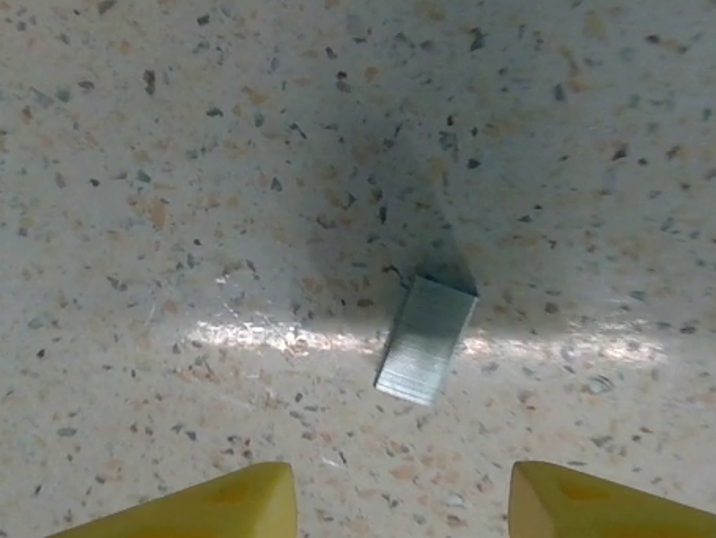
Measured from the camera, the farther of pixel (195, 480) and pixel (446, 327) is pixel (195, 480).
Measured from the camera, the farther of pixel (137, 13) and pixel (11, 294) is pixel (11, 294).
The range from the camera to pixel (63, 109) is 4.6 inches.
The distance between the camera and pixel (608, 351) comes out to 4.7 inches.
